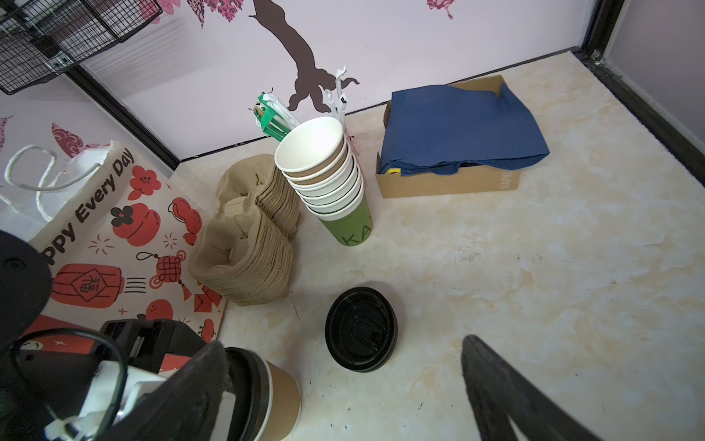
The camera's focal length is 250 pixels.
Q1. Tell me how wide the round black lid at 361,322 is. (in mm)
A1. about 93 millimetres

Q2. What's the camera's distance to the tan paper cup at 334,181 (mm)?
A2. about 285 millimetres

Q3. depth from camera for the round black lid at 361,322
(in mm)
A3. about 321 millimetres

